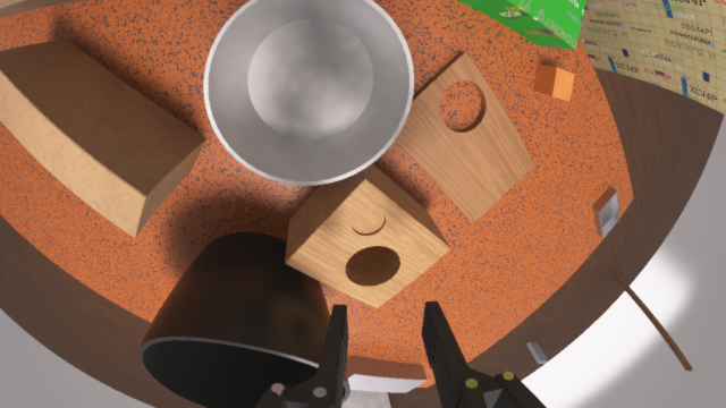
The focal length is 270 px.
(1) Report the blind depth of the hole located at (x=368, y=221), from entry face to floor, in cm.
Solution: About 0.3 centimetres.
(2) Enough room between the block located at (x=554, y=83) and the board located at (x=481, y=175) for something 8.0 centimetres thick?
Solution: No.
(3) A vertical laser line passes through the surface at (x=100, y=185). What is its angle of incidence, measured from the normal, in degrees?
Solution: About 0°.
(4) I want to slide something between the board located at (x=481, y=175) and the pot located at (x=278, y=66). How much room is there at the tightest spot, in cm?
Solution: About 1.4 centimetres.
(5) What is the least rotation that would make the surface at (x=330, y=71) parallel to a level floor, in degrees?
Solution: About 0°.
